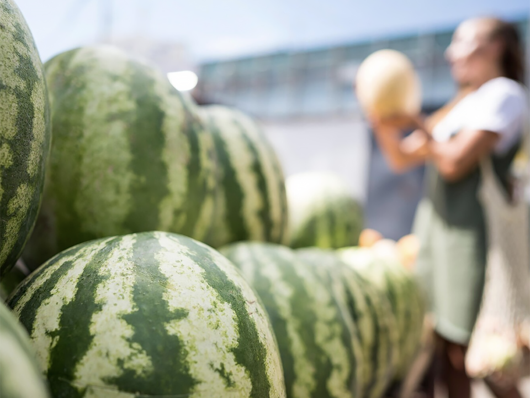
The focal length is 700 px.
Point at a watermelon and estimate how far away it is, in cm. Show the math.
Pixel: (120, 155)
Endpoints: (111, 47), (126, 233)
Size in pixels = √((126 - 111)² + (233 - 47)²) = 187 px
True size ≈ 22.0 cm
Depth = focal length · true size / size in pixels = 700 · 22.0 / 187 = 82.4 cm
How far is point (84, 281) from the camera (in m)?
0.696
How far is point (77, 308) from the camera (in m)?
0.683
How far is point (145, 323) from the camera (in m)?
0.677
